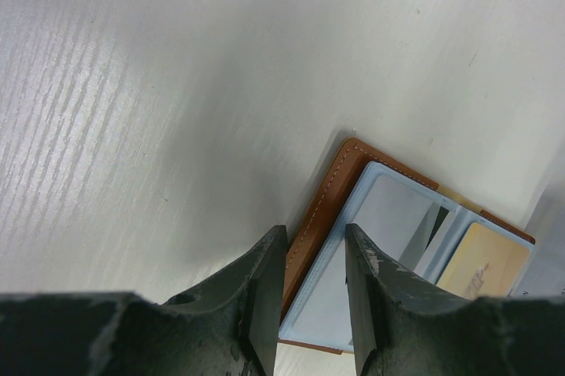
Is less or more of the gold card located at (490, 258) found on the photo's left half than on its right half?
Less.
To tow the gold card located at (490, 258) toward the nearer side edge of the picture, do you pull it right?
Yes.
